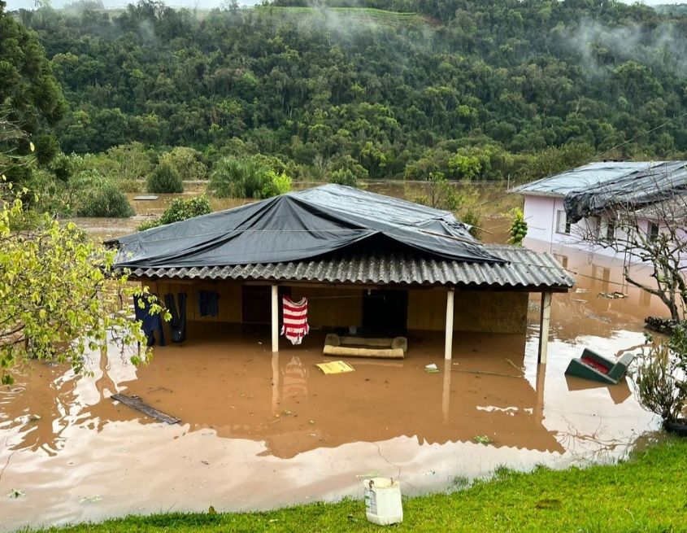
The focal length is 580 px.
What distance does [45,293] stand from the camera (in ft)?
16.6

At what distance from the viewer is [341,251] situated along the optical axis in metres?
13.6

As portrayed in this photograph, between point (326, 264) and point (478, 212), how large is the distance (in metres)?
22.8

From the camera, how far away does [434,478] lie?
7961mm

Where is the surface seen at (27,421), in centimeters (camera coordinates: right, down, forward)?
(-529, 259, 965)

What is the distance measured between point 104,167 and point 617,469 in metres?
47.3

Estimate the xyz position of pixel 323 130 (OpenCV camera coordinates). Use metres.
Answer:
(-2.28, -15.24, 64.69)

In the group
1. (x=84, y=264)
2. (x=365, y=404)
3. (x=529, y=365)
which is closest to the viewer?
(x=84, y=264)

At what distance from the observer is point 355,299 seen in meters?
14.9

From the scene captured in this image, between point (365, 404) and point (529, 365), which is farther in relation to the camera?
point (529, 365)

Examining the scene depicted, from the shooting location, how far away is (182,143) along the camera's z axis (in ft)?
217

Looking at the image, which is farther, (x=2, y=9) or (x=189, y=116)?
(x=189, y=116)

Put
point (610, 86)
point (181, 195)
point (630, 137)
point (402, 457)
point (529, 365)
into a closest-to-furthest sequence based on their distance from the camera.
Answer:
point (402, 457) < point (529, 365) < point (181, 195) < point (630, 137) < point (610, 86)

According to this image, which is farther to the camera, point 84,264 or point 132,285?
point 132,285

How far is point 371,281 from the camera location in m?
12.0

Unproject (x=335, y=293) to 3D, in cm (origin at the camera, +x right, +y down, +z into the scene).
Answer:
(-21, 69, 1491)

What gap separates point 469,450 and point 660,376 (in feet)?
11.3

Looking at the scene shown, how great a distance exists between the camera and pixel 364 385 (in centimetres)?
1132

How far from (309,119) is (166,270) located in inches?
2362

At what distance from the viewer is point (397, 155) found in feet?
196

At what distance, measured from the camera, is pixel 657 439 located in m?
9.18

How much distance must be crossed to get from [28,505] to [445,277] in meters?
8.33

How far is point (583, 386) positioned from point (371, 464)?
218 inches
